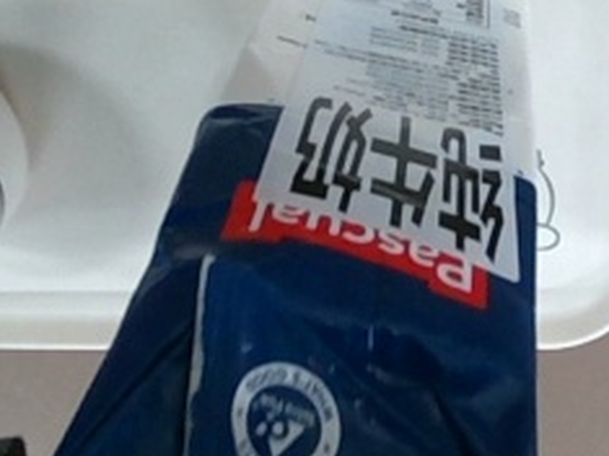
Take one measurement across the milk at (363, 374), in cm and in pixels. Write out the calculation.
Real size ≈ 6.8 cm
Edges: (143, 277), (535, 450)
Apparent size = √((535 − 143)² + (450 − 277)²) = 428 px
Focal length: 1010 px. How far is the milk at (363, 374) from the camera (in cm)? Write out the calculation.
Depth = focal length × real size / apparent size = 1010 × 6.8 / 428 = 16.0 cm
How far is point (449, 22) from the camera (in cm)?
26.5
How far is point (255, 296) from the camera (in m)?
0.159
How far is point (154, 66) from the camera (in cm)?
32.8
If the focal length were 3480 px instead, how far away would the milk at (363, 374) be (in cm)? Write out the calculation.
Depth = focal length × real size / apparent size = 3480 × 6.8 / 428 = 55.3 cm
